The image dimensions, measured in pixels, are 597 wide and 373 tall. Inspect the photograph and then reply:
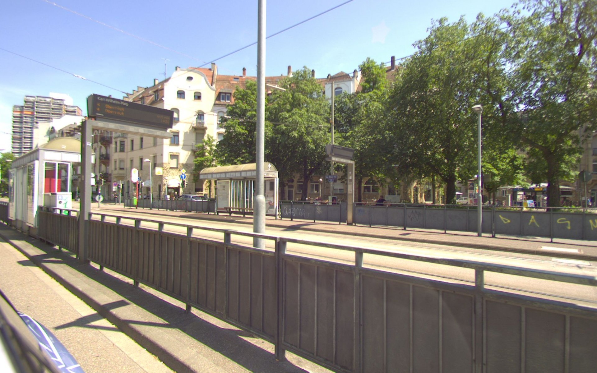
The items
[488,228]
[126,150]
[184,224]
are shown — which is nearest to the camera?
[488,228]

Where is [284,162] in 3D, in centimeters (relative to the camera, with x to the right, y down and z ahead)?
(-100, -246, 3347)

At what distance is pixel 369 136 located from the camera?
21.4 metres

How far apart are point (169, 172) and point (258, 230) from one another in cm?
3778

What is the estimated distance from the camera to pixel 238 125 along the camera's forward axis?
32.6 m

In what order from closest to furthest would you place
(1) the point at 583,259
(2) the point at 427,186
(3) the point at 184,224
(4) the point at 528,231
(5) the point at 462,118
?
(1) the point at 583,259
(4) the point at 528,231
(3) the point at 184,224
(5) the point at 462,118
(2) the point at 427,186

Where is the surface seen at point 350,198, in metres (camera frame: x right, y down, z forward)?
(8.21, 1.78, 45.18)

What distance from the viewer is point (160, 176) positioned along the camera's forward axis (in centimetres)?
4591

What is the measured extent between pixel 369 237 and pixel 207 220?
31.8 ft

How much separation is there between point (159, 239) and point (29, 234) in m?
3.79

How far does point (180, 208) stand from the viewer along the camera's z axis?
74.0ft

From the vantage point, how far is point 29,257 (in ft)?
21.7

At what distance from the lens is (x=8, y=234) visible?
10532 millimetres

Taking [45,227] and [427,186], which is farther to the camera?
[427,186]

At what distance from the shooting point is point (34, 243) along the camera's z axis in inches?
333

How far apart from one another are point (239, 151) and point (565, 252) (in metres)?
31.7

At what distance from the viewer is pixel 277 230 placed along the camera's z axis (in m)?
13.0

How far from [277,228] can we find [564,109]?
1378 cm

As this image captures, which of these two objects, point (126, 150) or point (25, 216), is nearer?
point (25, 216)

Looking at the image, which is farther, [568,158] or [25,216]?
[568,158]

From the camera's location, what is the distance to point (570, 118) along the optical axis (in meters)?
13.5

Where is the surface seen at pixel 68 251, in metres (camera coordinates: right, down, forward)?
(-5.26, 1.51, 7.24)

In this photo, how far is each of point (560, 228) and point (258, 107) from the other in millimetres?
10011
